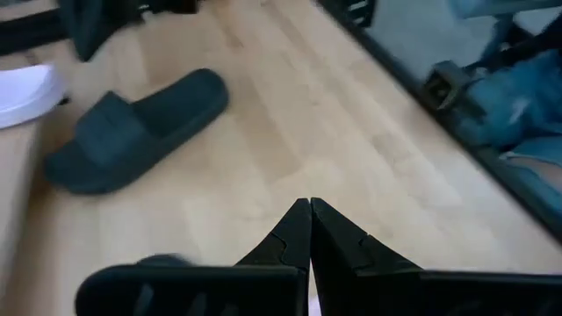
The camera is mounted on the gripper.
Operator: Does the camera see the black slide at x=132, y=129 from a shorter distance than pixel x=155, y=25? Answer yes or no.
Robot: yes
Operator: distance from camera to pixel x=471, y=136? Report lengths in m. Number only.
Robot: 0.349
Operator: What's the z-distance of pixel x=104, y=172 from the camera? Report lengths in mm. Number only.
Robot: 317
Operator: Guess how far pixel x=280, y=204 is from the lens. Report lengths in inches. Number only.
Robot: 12.5
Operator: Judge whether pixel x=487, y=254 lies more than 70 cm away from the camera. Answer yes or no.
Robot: no
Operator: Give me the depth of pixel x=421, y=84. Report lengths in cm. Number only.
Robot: 39.3
